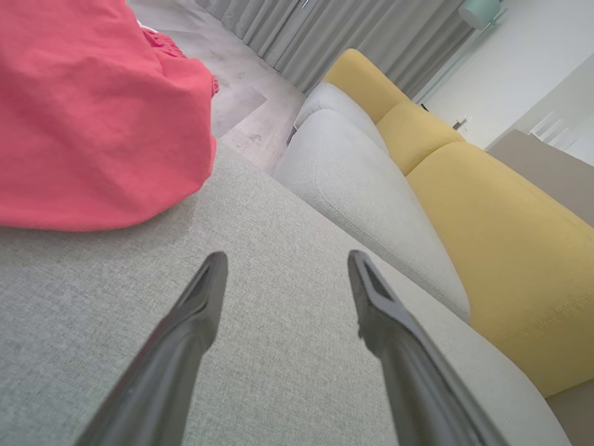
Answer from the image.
<question>I'd like the distance from the camera to the red shorts located at (31, 105). Use centimetres. Leave out the unit.</question>
<answer>14.0</answer>
<question>Which is closer to the camera if you compare point (279, 298) and point (409, 197)?</question>
<answer>point (279, 298)</answer>
<question>How much distance lies between point (80, 118) and the red shorts located at (31, 105), point to point? Use centimetres. Leave out the unit.</question>
<answer>2.1</answer>
<question>Depth of point (80, 118) from the viewer? Use centimetres. Leave out the unit.</question>
<answer>15.2</answer>
<question>please estimate depth for point (183, 103)
Use centimetres. Leave out the unit.</question>
<answer>18.8</answer>
<question>hey which is further back, point (487, 240) or point (119, 299)</question>
<answer>point (487, 240)</answer>
